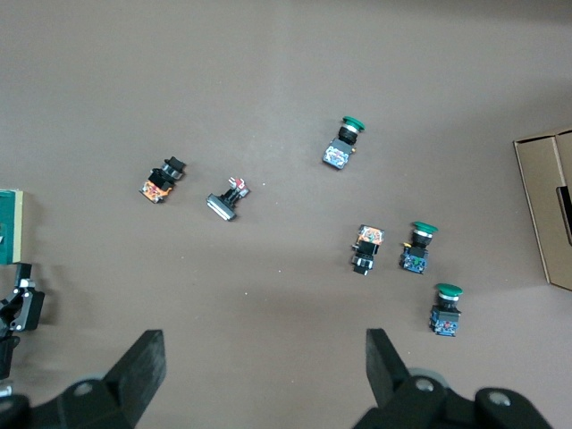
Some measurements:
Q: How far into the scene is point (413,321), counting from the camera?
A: I'd say 57.0 cm.
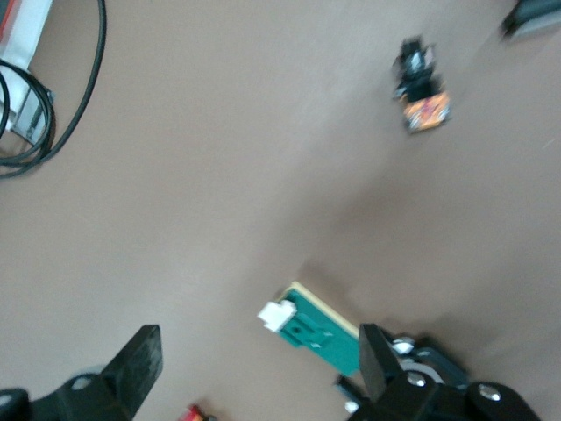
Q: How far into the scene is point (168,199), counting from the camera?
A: I'd say 40.8 cm.
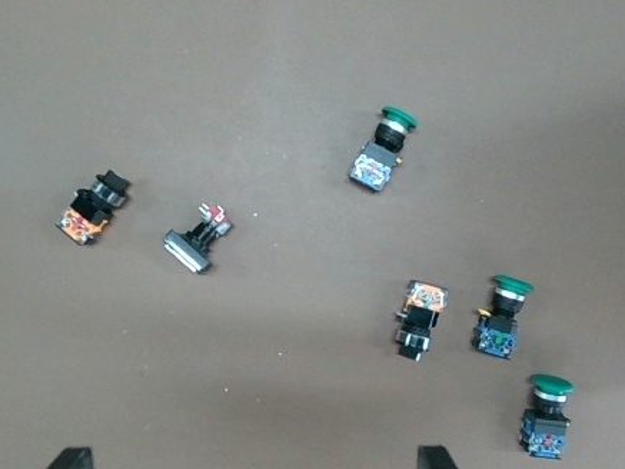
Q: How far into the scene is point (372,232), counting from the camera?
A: I'd say 56.4 cm.
